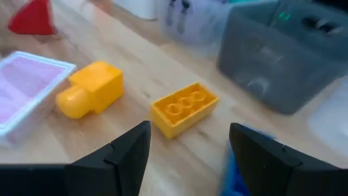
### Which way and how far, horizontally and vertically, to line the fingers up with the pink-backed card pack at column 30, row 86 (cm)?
14.0 to the left, 1.1 up

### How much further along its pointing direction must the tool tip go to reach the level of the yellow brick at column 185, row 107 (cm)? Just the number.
5.7

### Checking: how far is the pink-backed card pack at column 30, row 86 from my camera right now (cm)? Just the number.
15.8

